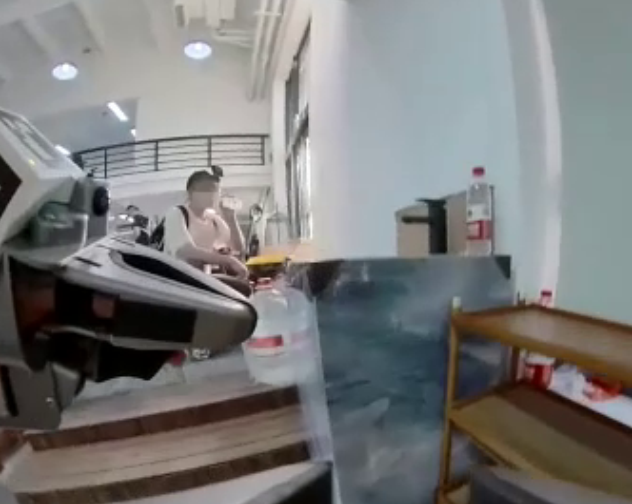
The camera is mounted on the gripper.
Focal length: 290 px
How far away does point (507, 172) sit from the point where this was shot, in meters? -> Looks like 0.705 meters.
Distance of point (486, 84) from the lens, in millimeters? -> Looks like 776 millimeters.
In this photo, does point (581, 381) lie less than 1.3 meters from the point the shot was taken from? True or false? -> true
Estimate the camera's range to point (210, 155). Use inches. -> Roughly 291.0 inches.
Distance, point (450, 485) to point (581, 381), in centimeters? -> Roughly 54.4 centimeters.
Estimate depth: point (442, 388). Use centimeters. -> 59.9 centimeters from the camera.
